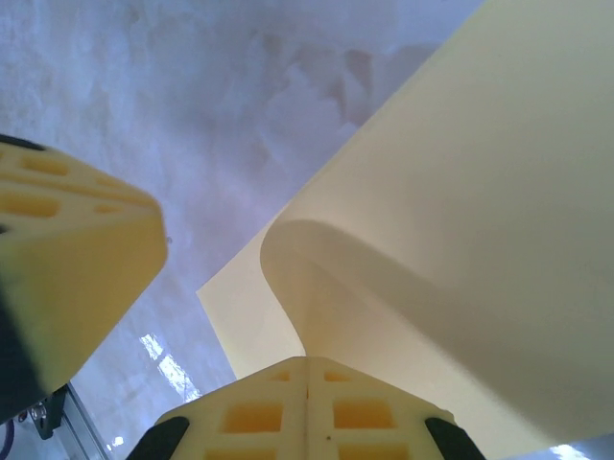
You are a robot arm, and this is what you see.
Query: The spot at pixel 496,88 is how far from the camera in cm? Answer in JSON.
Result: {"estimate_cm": 9.0}
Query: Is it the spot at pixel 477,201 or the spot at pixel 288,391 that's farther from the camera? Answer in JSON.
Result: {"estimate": "spot at pixel 477,201"}
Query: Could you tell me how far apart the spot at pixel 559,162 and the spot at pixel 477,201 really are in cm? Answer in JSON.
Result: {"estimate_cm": 1.9}
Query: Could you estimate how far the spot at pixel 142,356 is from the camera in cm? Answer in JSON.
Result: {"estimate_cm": 20.4}
